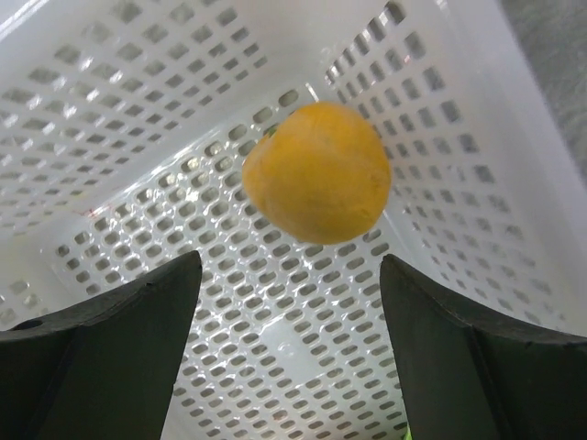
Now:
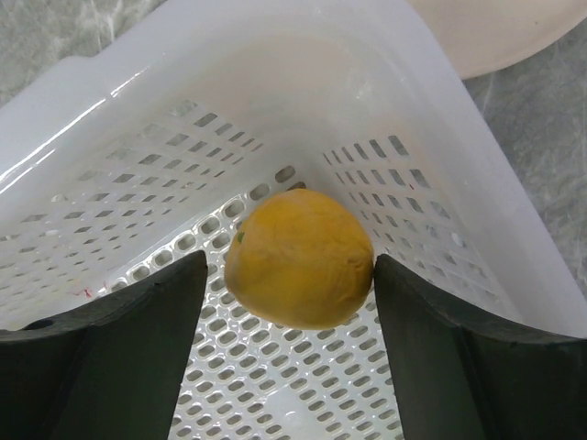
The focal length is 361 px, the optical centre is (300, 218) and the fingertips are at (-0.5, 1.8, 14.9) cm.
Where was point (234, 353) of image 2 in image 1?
[232, 280]
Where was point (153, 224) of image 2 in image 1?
[157, 140]
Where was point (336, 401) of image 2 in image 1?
[330, 335]
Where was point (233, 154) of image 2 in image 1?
[237, 62]
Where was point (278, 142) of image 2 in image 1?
[282, 59]
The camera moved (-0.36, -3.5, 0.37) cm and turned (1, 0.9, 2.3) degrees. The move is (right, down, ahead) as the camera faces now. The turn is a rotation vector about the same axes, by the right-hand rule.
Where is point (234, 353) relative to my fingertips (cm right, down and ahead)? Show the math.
Same point in image 1: (232, 280)
Lens distortion: small
Corrected for the turn = (232, 280) rotated by (-1, -0.9, -2.3) degrees = (229, 290)
Parallax in y = 290 - 353 = -63 px
Pixels from centre = 290 - 218 = 72 px
Depth = (focal length · move down - pixels from centre · move ahead) / parallax = (361 · (-3.5) - 72 · 0.37) / (-63) = (-1263.5 - 26.64) / (-63) = -1290.14 / (-63) = 20.5 cm
Right of the camera = (x - centre x) · depth / focal length = (234 - 300) · 20.5 / 361 = -3.7 cm
Down from the camera = (y - centre y) · depth / focal length = (353 - 218) · 20.5 / 361 = 7.7 cm
From the fingertips = (right, down, depth) - fingertips = (-3.7, 7.7, 20.5) - (-0.5, 1.8, 14.9) = (-3.2, 5.9, 5.6) cm
Between the fingers? no
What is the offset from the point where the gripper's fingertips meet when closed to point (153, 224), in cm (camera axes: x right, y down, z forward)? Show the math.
Same point in image 1: (157, 140)
Lens distortion: small
Corrected for the turn = (157, 140) rotated by (-1, -0.9, -2.3) degrees = (148, 152)
Parallax in y = 152 - 224 = -72 px
Pixels from centre = 152 - 218 = -66 px
Depth = (focal length · move down - pixels from centre · move ahead) / parallax = (361 · (-3.5) - (-66) · 0.37) / (-72) = (-1263.5 - (-24.42)) / (-72) = -1239.08 / (-72) = 17.2 cm
Right of the camera = (x - centre x) · depth / focal length = (153 - 300) · 17.2 / 361 = -7.0 cm
Down from the camera = (y - centre y) · depth / focal length = (224 - 218) · 17.2 / 361 = 0.3 cm
From the fingertips = (right, down, depth) - fingertips = (-7.0, 0.3, 17.2) - (-0.5, 1.8, 14.9) = (-6.5, -1.5, 2.3) cm
Between the fingers? no
